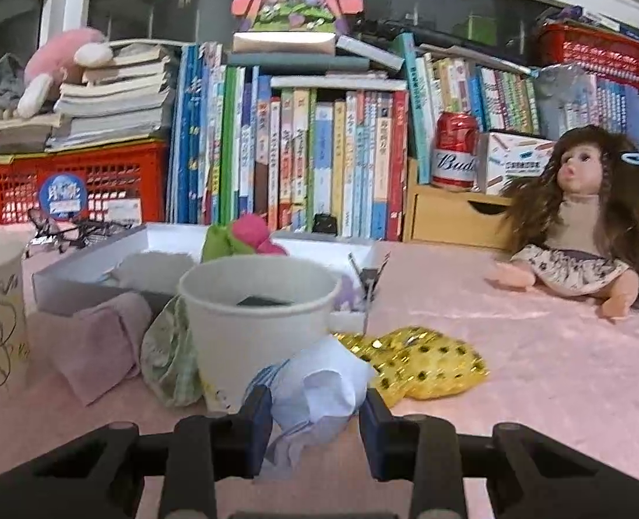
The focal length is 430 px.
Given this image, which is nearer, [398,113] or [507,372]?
[507,372]

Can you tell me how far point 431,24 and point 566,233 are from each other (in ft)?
1.918

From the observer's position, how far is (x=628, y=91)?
0.579 m

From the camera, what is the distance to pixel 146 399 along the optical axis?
0.805 ft

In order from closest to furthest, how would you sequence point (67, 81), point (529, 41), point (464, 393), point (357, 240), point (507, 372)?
1. point (464, 393)
2. point (507, 372)
3. point (357, 240)
4. point (67, 81)
5. point (529, 41)

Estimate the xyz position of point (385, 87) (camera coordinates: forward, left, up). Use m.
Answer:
(0.612, -0.099, 0.258)

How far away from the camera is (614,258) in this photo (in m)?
0.427

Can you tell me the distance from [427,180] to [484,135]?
4.56 inches

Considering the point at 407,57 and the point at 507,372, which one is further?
the point at 407,57

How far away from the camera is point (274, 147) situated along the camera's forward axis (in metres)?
0.656

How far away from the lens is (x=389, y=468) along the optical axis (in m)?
0.090

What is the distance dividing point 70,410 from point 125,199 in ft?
1.561

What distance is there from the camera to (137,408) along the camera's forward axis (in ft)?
0.773

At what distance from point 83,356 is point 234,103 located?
49.4cm

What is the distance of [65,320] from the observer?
1.085 feet

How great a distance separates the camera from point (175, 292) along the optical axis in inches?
13.63

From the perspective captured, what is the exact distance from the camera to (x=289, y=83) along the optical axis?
24.41 inches

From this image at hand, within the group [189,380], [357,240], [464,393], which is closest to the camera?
[189,380]

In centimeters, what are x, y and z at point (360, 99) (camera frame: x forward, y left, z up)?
(63.5, -6.2, 24.6)

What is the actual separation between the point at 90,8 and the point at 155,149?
21.65 inches

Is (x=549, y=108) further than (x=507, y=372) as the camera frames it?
Yes

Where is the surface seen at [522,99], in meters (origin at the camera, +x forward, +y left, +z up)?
(0.639, -0.339, 0.274)

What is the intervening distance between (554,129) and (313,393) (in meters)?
0.670
